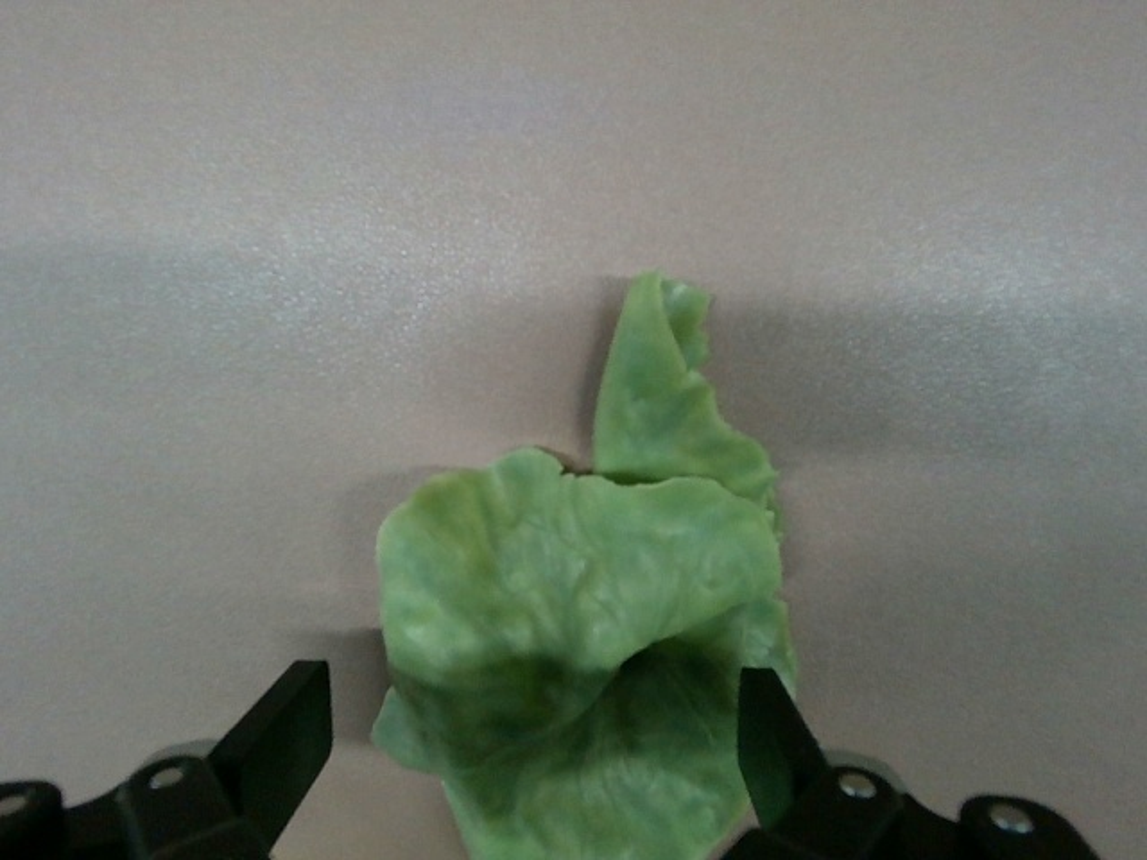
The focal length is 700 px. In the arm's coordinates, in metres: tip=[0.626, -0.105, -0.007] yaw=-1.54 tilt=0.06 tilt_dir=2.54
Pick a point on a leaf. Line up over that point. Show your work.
Leaf: at (583, 627)
Spot straight below the gripper: (535, 700)
Offset right in the image ≈ 0.012 m
Offset up in the image ≈ 0.027 m
Image right, in the arm's axes = (cos(yaw), sin(yaw)) = (cos(-1.54), sin(-1.54)) = (0.031, -1.000)
Image up, in the arm's axes = (-sin(yaw), cos(yaw)) = (1.000, 0.031)
Move = offset right × image right + offset up × image up = 0.012 × (0.031, -1.000) + 0.027 × (1.000, 0.031) = (0.027, -0.011) m
New position = tip + move = (0.626, -0.105) + (0.027, -0.011) = (0.653, -0.116) m
Length of the move = √(0.027² + (-0.011)²) = 0.029 m
Lined up before the move (within 0.02 m)? 0.029 ≥ 0.02, so no
